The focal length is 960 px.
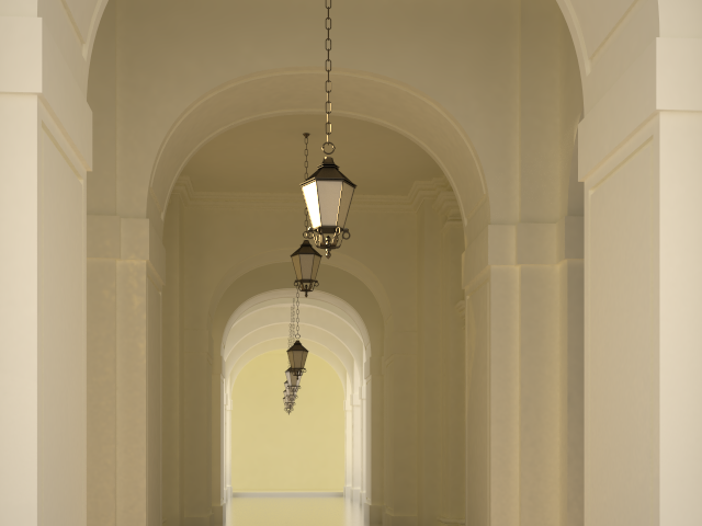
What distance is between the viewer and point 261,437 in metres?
44.3

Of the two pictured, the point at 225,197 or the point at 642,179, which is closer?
the point at 642,179

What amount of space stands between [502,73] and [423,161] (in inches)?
246

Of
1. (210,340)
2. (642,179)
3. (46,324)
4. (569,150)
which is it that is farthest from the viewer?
(210,340)

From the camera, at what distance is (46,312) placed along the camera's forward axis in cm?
568

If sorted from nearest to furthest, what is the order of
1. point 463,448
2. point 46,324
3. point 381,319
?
point 46,324, point 463,448, point 381,319

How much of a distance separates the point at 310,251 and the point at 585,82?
812cm

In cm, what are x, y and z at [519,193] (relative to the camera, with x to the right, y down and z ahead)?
(178, -71, 1052)

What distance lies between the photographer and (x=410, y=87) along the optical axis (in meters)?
10.7

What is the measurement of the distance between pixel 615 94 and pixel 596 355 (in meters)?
1.73

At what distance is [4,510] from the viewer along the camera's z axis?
5.22 m

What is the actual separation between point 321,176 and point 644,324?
3521 mm

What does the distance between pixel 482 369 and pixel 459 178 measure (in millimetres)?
2337

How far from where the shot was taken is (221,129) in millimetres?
11775

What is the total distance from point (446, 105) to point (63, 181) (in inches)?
210

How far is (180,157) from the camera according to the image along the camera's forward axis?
37.3 ft

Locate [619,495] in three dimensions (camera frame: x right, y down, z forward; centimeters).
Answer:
(177, 151, 617)

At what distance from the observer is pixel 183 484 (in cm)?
1773

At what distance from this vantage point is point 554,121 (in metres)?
10.6

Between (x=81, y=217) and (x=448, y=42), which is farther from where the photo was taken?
(x=448, y=42)

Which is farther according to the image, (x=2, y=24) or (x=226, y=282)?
(x=226, y=282)

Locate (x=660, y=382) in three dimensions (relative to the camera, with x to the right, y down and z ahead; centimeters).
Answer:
(183, 70, 565)

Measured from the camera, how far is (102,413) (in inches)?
380
